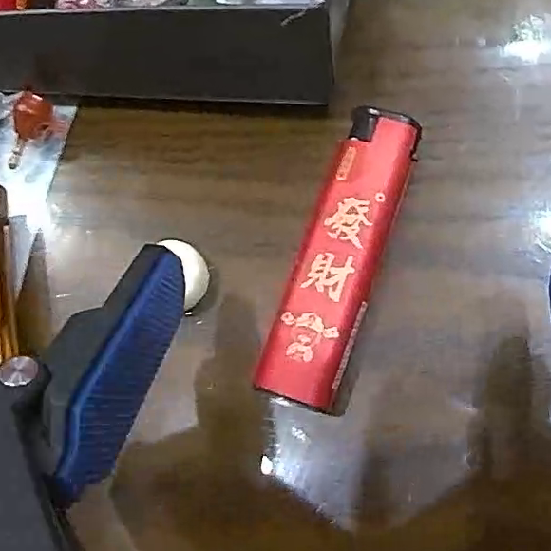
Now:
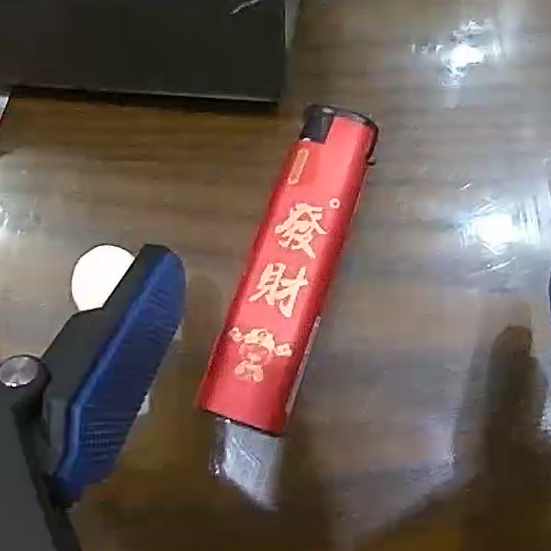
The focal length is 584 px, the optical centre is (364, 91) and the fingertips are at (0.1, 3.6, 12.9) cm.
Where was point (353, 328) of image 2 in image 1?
[402, 313]
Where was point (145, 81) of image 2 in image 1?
[203, 89]
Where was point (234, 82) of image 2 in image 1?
[285, 87]
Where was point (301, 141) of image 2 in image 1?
[349, 140]
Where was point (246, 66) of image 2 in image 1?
[295, 74]
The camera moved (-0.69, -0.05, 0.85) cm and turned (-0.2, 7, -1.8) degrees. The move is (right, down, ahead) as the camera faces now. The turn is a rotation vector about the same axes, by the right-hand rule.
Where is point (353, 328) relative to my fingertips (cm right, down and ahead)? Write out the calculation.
Match in image 1: (402, 313)
Lens distortion: noticeable, but triangulation still works here
Corrected for the turn = (402, 313) rotated by (0.2, -7, 1.8) degrees = (324, 311)
Shift in x = 324 − 353 = -29 px
Pixels from centre = 324 − 364 = -40 px
Depth = (focal length × move right − pixels from centre × move ahead) ÷ shift = (584 × (-0.69) − (-40) × 0.85) ÷ (-29) = (-402.96 − (-34)) ÷ (-29) = -368.96 ÷ (-29) = 12.7 cm
Right of the camera ≈ -0.3 cm
Down from the camera ≈ 5.5 cm
Offset = (right, down, depth) − fingertips = (-0.3, 5.5, 12.7) − (0.1, 3.6, 12.9) = (-0.4, 1.9, -0.2) cm
Would closing now pinch that exact spot? maybe
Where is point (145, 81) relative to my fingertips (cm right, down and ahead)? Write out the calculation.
Match in image 1: (203, 89)
Lens distortion: too large to triangulate
Depth by eye ≈ 14.8 cm
Right of the camera ≈ -5.8 cm
Down from the camera ≈ -0.3 cm
Offset = (right, down, depth) − fingertips = (-5.8, -0.3, 14.8) − (0.1, 3.6, 12.9) = (-5.9, -3.9, 1.9) cm
Would closing now pinch that exact spot? no
